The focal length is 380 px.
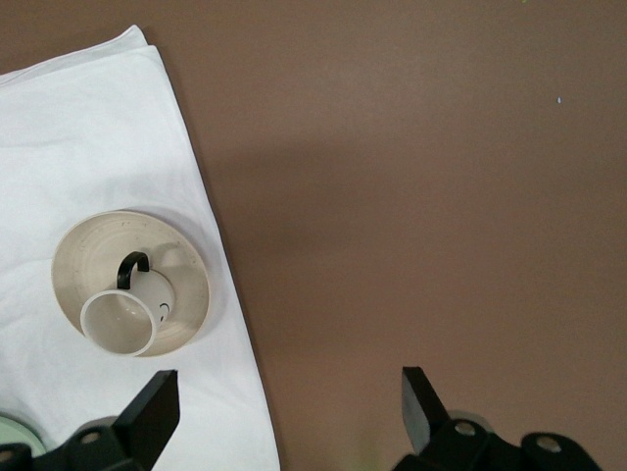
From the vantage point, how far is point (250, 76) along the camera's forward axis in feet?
1.573

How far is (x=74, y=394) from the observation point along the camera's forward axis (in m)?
0.619

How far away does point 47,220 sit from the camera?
53.2 cm

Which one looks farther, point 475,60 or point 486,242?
point 486,242

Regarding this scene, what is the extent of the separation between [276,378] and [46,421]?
40.1cm

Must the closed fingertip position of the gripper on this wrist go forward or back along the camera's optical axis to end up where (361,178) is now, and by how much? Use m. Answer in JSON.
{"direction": "forward", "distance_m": 0.351}

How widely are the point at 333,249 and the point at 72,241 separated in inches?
14.41

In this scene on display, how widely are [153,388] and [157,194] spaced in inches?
17.08

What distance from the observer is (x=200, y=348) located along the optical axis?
590 millimetres

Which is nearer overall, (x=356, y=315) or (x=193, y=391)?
(x=356, y=315)

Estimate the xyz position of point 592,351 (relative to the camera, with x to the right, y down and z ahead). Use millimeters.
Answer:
(431, 179, 586)

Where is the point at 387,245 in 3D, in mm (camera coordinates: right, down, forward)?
(102, 12, 542)

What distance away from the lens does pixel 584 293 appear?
1.831 ft

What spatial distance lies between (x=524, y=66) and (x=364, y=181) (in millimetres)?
243

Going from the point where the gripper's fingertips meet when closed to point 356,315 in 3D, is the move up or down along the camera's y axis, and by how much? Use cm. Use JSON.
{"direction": "down", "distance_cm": 5.9}

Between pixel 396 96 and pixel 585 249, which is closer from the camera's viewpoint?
pixel 396 96

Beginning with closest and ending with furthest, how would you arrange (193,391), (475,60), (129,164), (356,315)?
1. (475,60)
2. (129,164)
3. (356,315)
4. (193,391)

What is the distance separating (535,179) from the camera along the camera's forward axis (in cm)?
51.0

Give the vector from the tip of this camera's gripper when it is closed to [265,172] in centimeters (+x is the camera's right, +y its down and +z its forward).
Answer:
(-5.7, -14.8, 35.1)

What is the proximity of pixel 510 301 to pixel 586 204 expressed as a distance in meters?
0.170

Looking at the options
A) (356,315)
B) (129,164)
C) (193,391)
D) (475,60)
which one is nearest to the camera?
(475,60)

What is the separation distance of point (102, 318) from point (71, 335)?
12.1 cm

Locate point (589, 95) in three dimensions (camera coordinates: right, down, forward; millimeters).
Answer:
(348, -180, 478)

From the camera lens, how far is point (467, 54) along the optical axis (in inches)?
18.40

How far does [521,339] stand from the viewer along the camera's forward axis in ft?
1.909

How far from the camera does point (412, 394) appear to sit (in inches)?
5.13

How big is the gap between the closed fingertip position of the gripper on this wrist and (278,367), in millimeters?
467
